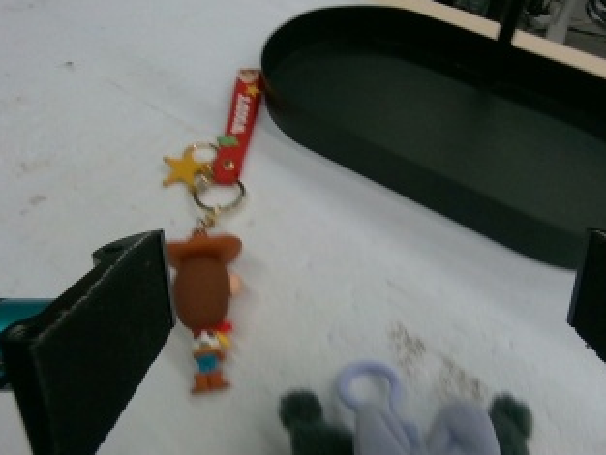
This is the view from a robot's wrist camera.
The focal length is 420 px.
Are the camera and pixel 448,434 separated by more than 26 centimetres?
Answer: No.
Are the camera and pixel 361,423 separated by more than 20 centimetres?
Answer: No.
Are the camera and pixel 41,250 separated by more than 35 centimetres?
Answer: No.
